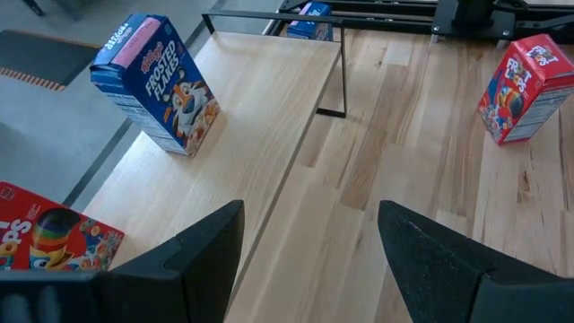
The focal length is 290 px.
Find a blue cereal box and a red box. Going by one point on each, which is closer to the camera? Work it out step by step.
Blue cereal box: pixel (146, 74), depth ≈ 23.7 cm
Red box: pixel (531, 86), depth ≈ 32.9 cm
Comparison: 23.7 < 32.9
Closer: blue cereal box
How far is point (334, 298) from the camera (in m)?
0.355
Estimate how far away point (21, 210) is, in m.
0.198
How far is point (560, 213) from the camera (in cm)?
35.3
